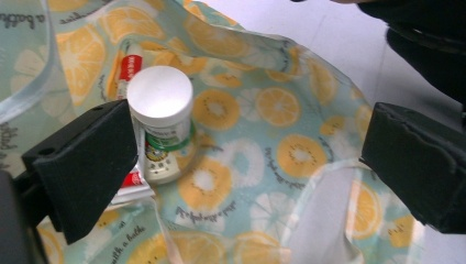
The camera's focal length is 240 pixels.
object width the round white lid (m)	0.040
